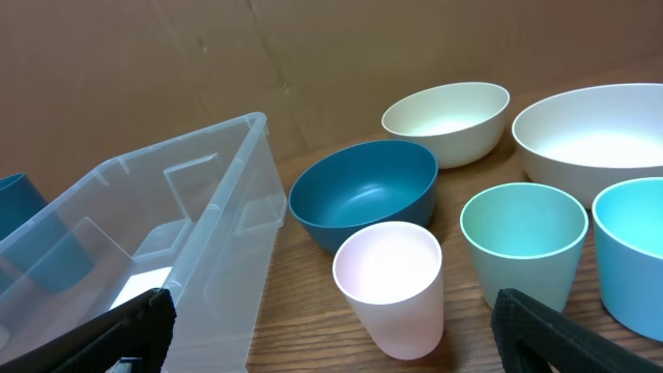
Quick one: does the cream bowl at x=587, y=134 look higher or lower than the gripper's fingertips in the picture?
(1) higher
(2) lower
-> 1
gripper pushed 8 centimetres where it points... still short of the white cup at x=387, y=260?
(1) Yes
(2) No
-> 1
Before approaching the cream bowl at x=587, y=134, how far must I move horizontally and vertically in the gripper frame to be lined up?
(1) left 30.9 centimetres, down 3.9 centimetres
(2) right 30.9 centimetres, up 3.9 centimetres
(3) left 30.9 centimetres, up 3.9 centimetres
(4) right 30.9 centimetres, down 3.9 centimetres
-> 4
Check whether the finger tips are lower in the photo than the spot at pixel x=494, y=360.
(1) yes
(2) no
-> 2
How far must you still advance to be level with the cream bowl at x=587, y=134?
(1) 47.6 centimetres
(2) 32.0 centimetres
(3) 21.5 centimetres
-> 2
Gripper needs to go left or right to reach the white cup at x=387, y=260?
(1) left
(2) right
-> 2
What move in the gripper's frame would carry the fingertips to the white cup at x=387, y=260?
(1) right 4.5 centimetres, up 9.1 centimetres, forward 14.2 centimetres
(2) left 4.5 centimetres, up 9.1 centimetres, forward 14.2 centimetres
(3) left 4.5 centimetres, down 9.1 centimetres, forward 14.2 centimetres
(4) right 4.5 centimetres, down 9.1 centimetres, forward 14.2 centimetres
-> 4
